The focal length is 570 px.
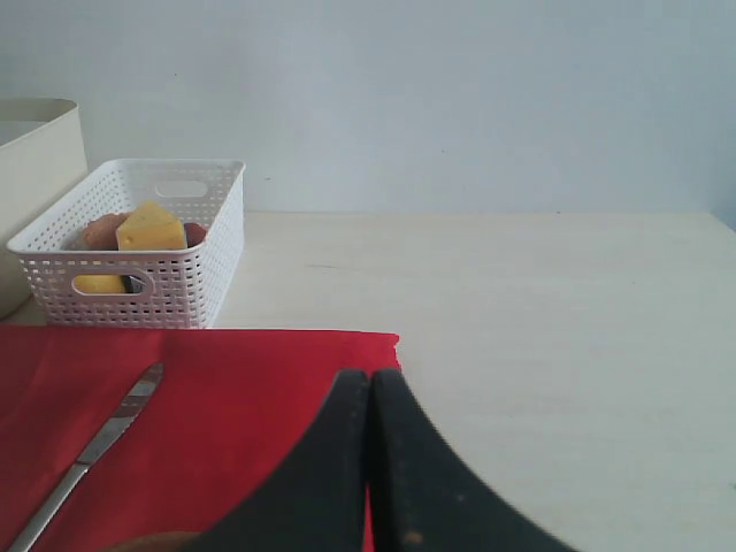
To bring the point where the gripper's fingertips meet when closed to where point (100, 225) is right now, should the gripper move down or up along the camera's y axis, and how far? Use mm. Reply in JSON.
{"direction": "up", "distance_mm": 58}

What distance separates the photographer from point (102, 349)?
0.437 metres

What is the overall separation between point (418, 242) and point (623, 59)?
0.292 meters

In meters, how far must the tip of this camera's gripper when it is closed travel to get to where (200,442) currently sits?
0.282

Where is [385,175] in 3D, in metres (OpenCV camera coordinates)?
(0.024, -0.095, 0.686)

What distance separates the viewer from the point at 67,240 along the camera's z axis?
1.666ft

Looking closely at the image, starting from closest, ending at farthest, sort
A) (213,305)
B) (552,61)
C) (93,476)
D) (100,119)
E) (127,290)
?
(93,476), (127,290), (213,305), (552,61), (100,119)

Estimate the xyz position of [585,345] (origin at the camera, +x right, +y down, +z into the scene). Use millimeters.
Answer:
(183, 77, 474)

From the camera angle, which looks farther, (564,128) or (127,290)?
(564,128)

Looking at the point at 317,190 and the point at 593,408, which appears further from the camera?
the point at 317,190

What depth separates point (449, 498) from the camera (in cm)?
7.2

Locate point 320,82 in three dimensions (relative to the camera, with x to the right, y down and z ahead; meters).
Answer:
(-0.050, -0.190, 0.629)

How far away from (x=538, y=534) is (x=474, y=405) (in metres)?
0.361

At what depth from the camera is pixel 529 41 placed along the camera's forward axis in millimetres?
603

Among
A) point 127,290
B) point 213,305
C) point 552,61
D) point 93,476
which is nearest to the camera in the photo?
point 93,476

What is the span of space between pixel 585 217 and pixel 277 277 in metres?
0.389

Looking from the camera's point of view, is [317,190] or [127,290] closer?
[127,290]

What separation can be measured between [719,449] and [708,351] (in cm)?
11.4

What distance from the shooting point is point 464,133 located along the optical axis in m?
0.657

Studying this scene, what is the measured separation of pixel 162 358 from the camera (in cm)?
43.6

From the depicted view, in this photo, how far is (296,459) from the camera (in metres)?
0.081

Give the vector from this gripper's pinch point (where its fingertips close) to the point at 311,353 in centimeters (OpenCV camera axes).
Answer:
(-4.3, 4.3, 31.1)

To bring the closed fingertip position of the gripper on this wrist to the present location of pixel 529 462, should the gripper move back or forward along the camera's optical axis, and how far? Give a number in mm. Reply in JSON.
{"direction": "forward", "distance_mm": 246}

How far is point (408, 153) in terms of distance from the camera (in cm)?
67.1

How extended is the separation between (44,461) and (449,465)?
0.357 meters

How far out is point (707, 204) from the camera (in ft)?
2.294

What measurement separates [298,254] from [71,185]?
0.232 metres
